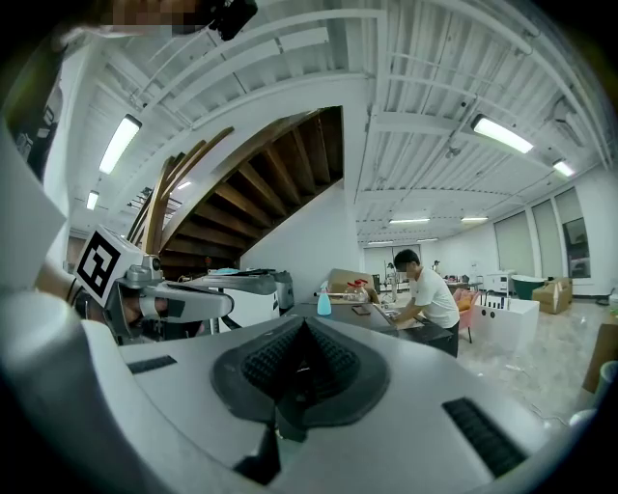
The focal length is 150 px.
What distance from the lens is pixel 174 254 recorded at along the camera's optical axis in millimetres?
1442

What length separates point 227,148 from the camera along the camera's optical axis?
3.588 ft

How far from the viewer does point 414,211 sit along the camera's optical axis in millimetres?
3848

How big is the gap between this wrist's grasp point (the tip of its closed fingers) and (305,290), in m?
2.101

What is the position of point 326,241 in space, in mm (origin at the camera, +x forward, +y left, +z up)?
(2195, -268, 60)

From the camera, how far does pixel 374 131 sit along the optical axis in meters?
1.175

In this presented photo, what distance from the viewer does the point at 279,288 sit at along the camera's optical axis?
1.623 meters

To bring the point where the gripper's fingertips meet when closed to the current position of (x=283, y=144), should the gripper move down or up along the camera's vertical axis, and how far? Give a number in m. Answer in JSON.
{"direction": "up", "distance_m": 1.020}

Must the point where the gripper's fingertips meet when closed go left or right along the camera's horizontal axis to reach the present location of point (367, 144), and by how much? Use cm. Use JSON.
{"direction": "right", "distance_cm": 64.4}

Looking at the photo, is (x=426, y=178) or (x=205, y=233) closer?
(x=205, y=233)

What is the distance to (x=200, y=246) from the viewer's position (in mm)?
1615

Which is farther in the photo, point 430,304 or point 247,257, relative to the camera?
point 247,257

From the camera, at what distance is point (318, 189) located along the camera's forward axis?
2219 mm

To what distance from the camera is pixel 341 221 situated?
87.68 inches

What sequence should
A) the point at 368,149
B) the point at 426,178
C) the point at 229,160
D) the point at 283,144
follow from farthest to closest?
the point at 426,178, the point at 368,149, the point at 283,144, the point at 229,160

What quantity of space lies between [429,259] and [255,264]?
6192 millimetres

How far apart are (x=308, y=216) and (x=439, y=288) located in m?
1.921

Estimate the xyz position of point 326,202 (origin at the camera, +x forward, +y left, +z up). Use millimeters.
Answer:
(2258, -282, 696)

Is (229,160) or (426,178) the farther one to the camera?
(426,178)

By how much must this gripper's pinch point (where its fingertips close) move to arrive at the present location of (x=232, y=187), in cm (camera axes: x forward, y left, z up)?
(119.0, 76.0, 63.2)

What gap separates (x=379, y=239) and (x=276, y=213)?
13.684 ft

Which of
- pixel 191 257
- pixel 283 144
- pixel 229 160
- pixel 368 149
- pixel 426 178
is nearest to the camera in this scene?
pixel 229 160

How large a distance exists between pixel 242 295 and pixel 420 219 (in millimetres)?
4863

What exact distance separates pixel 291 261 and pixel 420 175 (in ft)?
9.148

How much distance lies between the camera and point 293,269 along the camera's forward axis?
7.119 feet

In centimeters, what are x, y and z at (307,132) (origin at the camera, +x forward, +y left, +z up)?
(125.1, 1.7, 114.1)

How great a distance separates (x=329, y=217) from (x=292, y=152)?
3.771 feet
